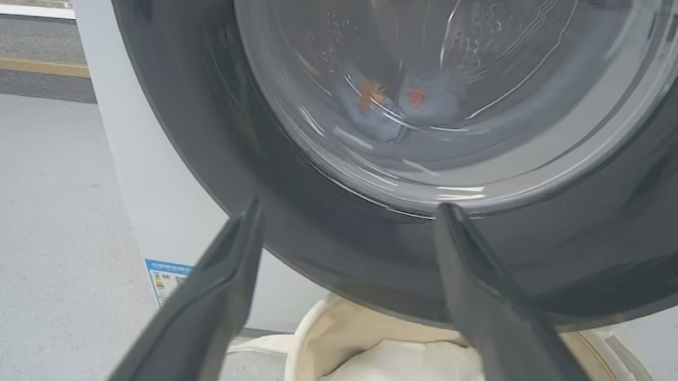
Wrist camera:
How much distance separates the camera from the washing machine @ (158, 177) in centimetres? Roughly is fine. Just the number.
47

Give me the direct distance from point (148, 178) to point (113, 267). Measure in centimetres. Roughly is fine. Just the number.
39

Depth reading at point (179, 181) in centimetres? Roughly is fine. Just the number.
47

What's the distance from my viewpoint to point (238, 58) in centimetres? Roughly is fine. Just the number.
37

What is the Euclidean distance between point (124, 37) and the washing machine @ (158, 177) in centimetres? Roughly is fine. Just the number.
17

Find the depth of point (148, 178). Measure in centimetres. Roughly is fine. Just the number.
47

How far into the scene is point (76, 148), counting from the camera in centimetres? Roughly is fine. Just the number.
110

